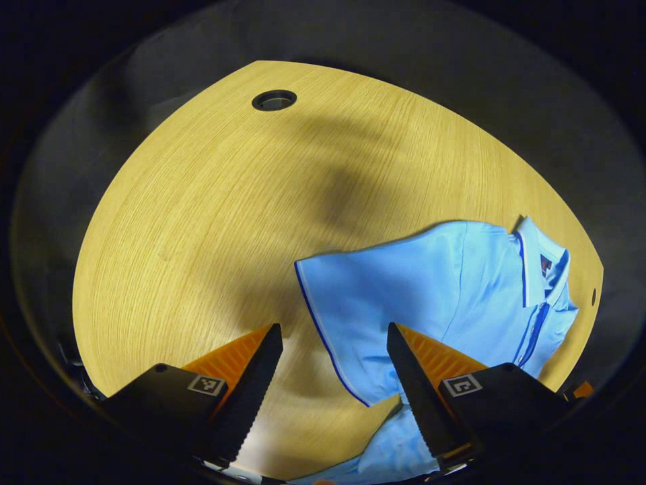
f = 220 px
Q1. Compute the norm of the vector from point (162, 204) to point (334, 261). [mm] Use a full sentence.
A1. As the crow flies, point (162, 204) to point (334, 261) is 181 mm.

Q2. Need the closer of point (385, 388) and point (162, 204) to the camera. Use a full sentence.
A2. Between point (385, 388) and point (162, 204), the lens is nearest to point (385, 388).

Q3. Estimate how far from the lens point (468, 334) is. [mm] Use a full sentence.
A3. The camera sees point (468, 334) at a depth of 151 mm.

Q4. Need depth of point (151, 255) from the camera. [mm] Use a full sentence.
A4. The distance between the camera and point (151, 255) comes out to 158 mm.

